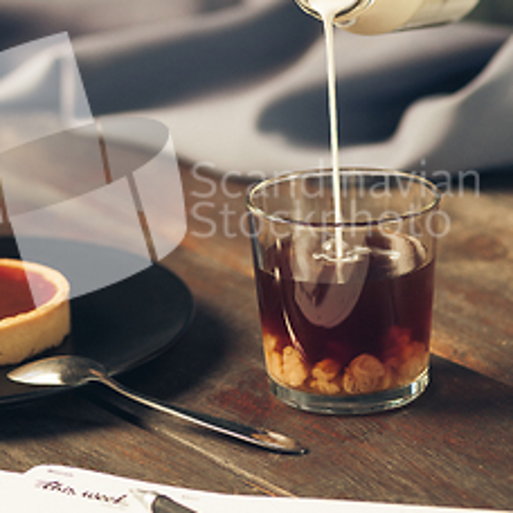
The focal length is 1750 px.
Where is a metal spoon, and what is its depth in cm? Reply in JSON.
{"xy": [100, 374], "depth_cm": 73.8}
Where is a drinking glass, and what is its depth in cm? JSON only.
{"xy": [345, 286], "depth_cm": 72.3}
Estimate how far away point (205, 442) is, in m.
0.716
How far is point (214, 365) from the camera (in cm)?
78.5
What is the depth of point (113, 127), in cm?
113.0
